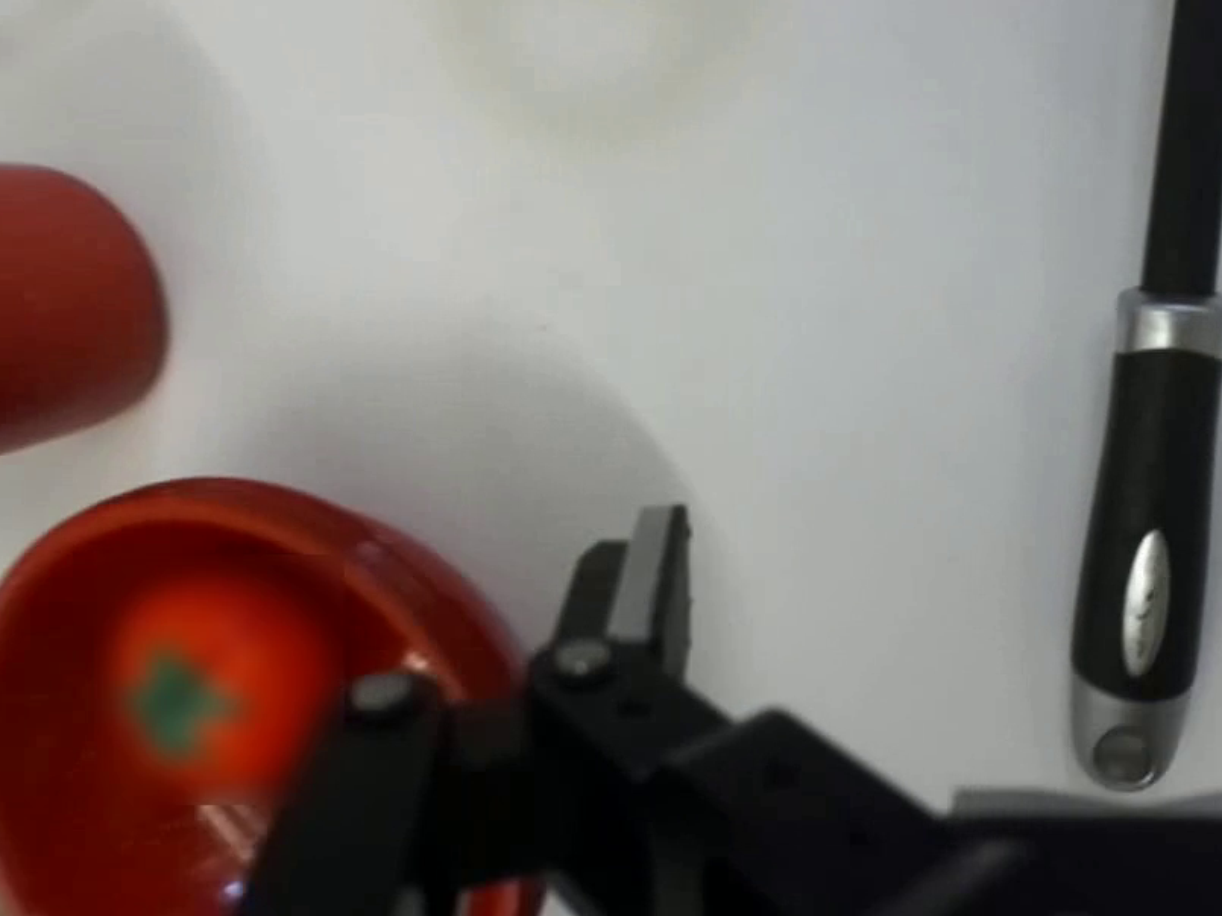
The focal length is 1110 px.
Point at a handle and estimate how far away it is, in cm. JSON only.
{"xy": [1148, 526], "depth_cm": 25.8}
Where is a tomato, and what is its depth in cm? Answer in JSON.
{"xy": [217, 679], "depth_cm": 28.6}
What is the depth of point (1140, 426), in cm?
25.5
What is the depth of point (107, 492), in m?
0.358
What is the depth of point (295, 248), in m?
0.322
